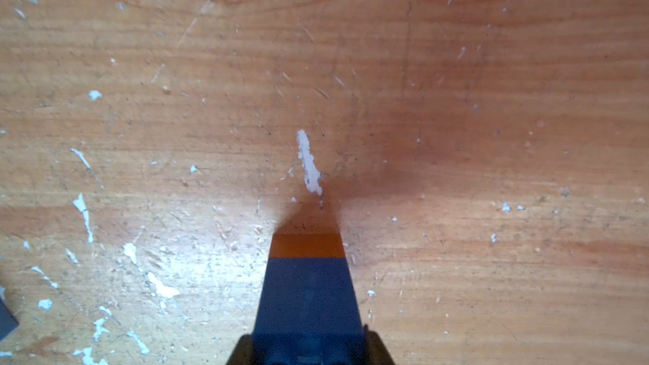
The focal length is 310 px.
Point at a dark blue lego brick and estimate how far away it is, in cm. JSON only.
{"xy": [307, 327], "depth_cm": 8.2}
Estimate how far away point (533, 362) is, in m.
0.15
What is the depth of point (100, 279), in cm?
13.5
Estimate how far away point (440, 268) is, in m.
0.14
